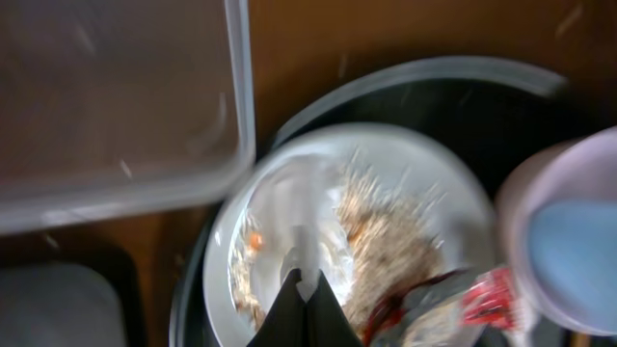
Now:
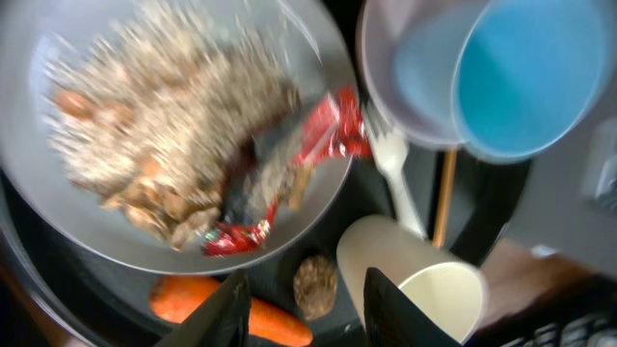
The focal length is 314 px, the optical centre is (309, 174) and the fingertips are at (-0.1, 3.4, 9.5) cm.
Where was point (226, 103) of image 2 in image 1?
[381, 259]
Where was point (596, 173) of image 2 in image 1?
out of view
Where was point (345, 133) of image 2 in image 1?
[494, 306]
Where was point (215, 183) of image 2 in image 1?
[360, 329]
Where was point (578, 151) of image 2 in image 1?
out of view
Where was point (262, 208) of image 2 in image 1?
out of view
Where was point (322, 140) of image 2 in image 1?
[471, 308]
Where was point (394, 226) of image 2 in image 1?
out of view
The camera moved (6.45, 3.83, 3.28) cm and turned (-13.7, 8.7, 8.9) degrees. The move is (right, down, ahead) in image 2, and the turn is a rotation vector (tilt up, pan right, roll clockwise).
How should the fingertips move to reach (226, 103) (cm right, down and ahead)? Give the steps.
In image 1: (381, 259)
Lens distortion: small
With the camera's turn undone = (381, 259) rotated by (13.7, -8.7, -8.9) degrees = (337, 173)
Shift in x = 337 − 226 = 111 px
Pixels from centre = 337 − 309 = 28 px
Depth = (focal length × move right − pixels from centre × move ahead) / shift = (314 × 6.45 − 28 × 3.28) / 111 = (2025.3 − 91.84) / 111 = 1933.46 / 111 = 17.4 cm
Right of the camera = (x − centre x) × depth / focal length = (226 − 309) × 17.4 / 314 = -4.6 cm
Down from the camera = (y − centre y) × depth / focal length = (103 − 174) × 17.4 / 314 = -3.9 cm
From the fingertips = (right, down, depth) − fingertips = (-4.6, -3.9, 17.4) − (-0.1, 3.4, 9.5) = (-4.5, -7.3, 7.9) cm
Would closing now pinch that exact spot? no
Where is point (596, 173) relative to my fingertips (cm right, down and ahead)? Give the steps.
In image 1: out of view, so can't triangulate
Estimated depth ≈ 22.0 cm
Right of the camera ≈ 20.4 cm
Down from the camera ≈ -0.1 cm
From the fingertips = (right, down, depth) − fingertips = (20.4, -0.1, 22.0) − (-0.1, 3.4, 9.5) = (20.5, -3.5, 12.5) cm
Would closing now pinch that exact spot? no
